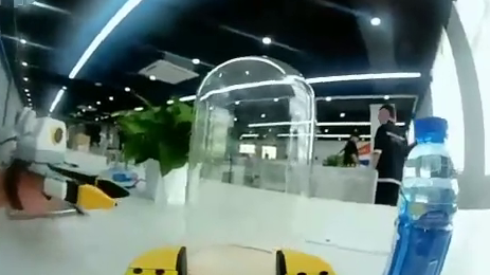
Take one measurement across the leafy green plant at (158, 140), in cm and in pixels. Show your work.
Physical span ≈ 18.8 cm
Edges: (154, 107), (162, 174)
Span in the image = √((162 − 154)² + (174 − 107)²) = 67 px
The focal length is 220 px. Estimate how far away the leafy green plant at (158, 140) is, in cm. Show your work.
Depth = focal length × physical span ÷ span in the image = 220 × 18.8 ÷ 67 = 61.7 cm
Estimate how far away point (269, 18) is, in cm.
265.3
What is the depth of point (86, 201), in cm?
20.8
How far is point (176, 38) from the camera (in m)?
3.233
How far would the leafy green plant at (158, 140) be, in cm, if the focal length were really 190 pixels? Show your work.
Depth = focal length × physical span ÷ span in the image = 190 × 18.8 ÷ 67 = 53.3 cm
